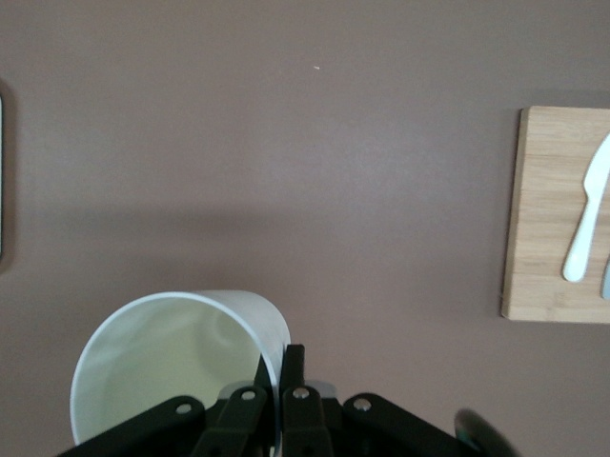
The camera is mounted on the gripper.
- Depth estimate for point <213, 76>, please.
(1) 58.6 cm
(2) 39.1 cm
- 2
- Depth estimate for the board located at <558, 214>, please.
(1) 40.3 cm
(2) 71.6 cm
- 1
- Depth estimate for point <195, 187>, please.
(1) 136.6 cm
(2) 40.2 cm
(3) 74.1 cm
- 2
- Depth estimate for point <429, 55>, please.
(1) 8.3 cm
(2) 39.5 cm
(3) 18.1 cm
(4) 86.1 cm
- 2
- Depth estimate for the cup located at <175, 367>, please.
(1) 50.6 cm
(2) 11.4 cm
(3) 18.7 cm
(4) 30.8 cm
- 3
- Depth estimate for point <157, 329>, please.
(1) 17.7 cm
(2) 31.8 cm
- 1
